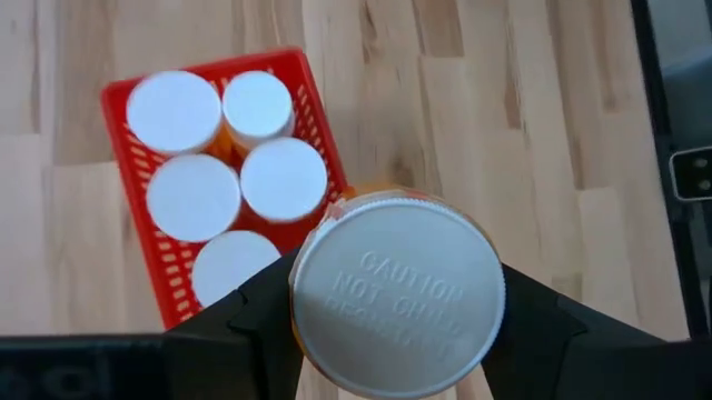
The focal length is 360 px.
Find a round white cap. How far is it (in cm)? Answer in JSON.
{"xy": [283, 173], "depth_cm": 18.9}
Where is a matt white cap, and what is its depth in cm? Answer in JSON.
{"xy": [240, 251], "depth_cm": 18.2}
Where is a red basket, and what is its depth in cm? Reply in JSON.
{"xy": [169, 255], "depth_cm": 18.9}
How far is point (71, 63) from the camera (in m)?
0.240
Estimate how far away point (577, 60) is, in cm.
32.6
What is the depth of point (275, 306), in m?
0.069
